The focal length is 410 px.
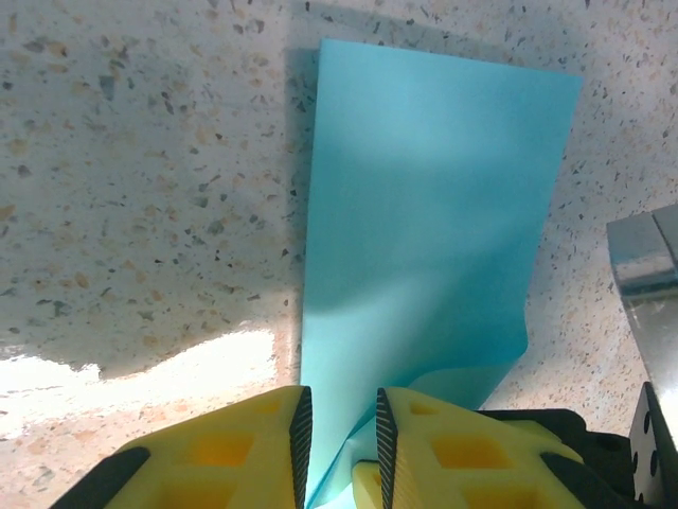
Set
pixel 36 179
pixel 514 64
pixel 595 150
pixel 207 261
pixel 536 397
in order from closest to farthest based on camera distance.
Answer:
pixel 36 179 → pixel 207 261 → pixel 514 64 → pixel 595 150 → pixel 536 397

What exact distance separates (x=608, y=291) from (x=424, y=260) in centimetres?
11.3

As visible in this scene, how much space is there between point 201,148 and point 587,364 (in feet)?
0.66

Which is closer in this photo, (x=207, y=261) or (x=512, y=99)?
(x=207, y=261)

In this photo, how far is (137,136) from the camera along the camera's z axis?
84 millimetres

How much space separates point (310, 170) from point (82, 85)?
5.1cm

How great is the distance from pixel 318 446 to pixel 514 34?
0.14 metres

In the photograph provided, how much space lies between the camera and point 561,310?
175 millimetres

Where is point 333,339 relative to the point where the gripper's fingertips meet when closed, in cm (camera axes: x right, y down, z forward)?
(-0.3, -0.9, 3.0)

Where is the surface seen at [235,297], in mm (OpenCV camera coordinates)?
(-26, 11, 105)

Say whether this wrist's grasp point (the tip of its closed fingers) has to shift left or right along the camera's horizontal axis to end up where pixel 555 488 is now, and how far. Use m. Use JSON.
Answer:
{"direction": "right", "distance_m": 0.027}

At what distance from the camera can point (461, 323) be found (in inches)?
5.85

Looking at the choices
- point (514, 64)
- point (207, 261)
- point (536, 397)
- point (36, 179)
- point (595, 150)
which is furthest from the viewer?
point (536, 397)

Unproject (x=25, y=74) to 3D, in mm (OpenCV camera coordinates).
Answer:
(-56, -32, 73)

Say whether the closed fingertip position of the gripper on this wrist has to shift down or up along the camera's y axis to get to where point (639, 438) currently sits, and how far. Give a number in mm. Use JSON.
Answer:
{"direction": "down", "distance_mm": 19}

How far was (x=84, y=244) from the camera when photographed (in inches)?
3.38

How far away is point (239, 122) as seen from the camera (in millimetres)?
93

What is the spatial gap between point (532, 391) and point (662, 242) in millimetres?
125

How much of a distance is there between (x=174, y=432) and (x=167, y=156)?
5.5 centimetres

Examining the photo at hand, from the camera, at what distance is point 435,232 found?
12.9 cm

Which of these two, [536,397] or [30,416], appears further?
[536,397]

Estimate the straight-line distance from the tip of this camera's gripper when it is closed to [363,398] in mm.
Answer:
46

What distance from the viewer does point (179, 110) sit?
86mm

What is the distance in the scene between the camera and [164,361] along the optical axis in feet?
0.33

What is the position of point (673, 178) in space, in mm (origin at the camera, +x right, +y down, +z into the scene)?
(150, -34, 184)

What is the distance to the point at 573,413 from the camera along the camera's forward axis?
4.91 inches

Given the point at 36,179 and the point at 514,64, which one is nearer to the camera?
the point at 36,179
